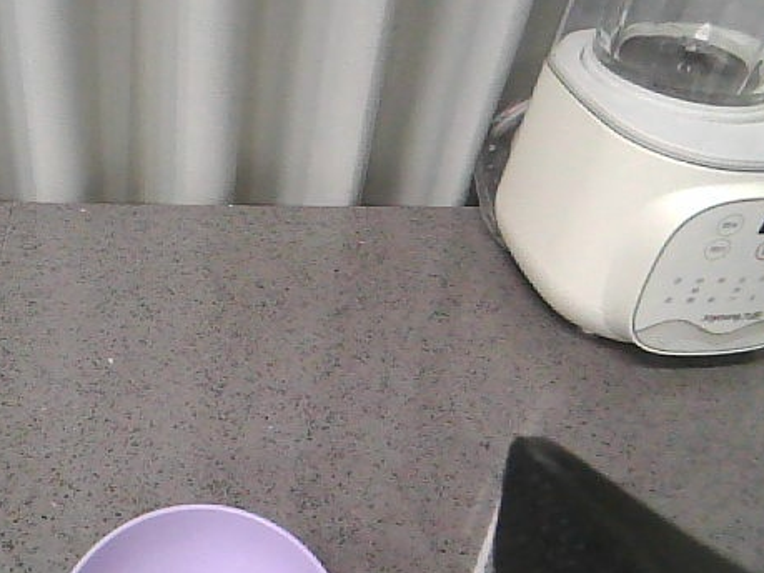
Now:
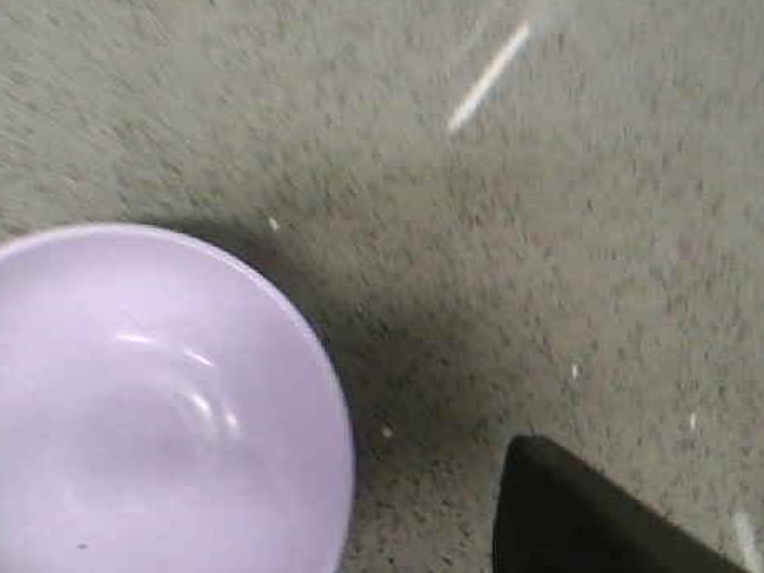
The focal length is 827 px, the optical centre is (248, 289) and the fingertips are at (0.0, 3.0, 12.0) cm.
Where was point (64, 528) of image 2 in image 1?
out of view
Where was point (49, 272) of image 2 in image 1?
[151, 542]
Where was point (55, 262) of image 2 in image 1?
[156, 534]
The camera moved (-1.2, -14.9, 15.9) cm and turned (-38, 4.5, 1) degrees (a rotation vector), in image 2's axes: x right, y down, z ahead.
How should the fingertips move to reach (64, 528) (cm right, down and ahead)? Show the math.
In image 1: out of view, so can't triangulate
Depth by eye ≈ 25.2 cm
Right of the camera = (x - centre x) * depth / focal length = (64 - 248) * 25.2 / 827 = -5.6 cm
Down from the camera = (y - centre y) * depth / focal length = (528 - 289) * 25.2 / 827 = 7.3 cm
From the fingertips = (right, down, depth) - fingertips = (-5.6, 7.3, 25.2) - (0.0, 3.0, 12.0) = (-5.6, 4.3, 13.2) cm
Between the fingers? no
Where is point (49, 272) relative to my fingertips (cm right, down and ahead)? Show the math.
In image 1: (151, 542)
Lens distortion: small
Without the rotation = (151, 542) rotated by (38, -4.5, -1) degrees = (78, -27)
Shift in y = -27 - 272 = -299 px
Pixels from centre = -27 - 289 = -316 px
Depth = (focal length * move down - pixels from centre * move ahead) / shift = (827 * (-14.9) - (-316) * 15.9) / (-299) = (-12322.3 - (-5024.4)) / (-299) = -7297.9 / (-299) = 24.4 cm
Right of the camera = (x - centre x) * depth / focal length = (49 - 248) * 24.4 / 827 = -5.9 cm
Down from the camera = (y - centre y) * depth / focal length = (272 - 289) * 24.4 / 827 = -0.5 cm
From the fingertips = (right, down, depth) - fingertips = (-5.9, -0.5, 24.4) - (0.0, 3.0, 12.0) = (-5.9, -3.5, 12.4) cm
Between the fingers? no
